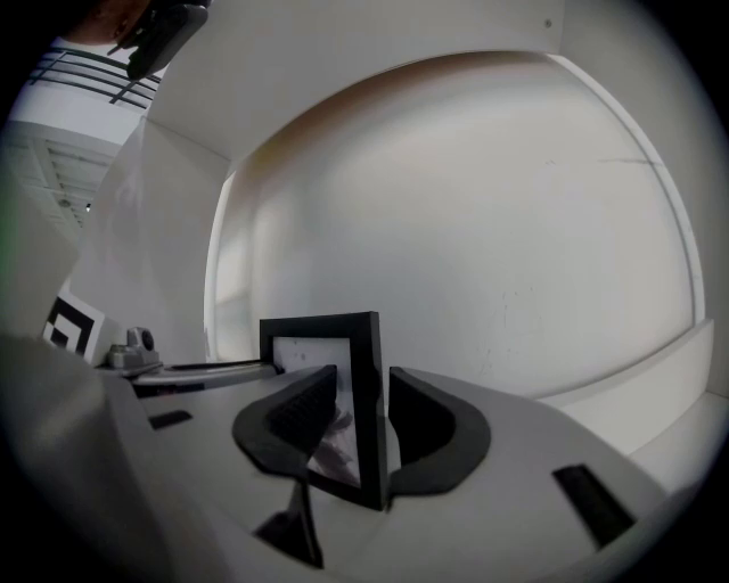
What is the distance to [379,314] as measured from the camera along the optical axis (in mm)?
173

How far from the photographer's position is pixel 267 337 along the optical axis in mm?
140

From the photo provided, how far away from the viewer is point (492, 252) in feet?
0.419

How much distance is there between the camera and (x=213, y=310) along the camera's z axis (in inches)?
16.69

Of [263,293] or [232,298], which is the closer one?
[263,293]

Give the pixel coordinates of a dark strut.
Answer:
(299, 522)

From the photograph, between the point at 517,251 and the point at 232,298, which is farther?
the point at 232,298

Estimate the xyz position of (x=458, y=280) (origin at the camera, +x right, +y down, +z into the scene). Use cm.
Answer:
(8.5, -0.5, 14.1)

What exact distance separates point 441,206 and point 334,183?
0.531 ft

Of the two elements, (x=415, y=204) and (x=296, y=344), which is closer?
(x=296, y=344)

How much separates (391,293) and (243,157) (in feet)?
1.445

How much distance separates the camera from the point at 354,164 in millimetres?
217

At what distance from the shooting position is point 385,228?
182 mm

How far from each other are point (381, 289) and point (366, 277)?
23 mm

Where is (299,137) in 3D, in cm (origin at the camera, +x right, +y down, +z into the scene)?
(-15.2, -35.4, 31.5)

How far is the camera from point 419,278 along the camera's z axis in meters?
0.158

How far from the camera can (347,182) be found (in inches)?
8.61

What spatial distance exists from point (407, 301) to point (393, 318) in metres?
0.022
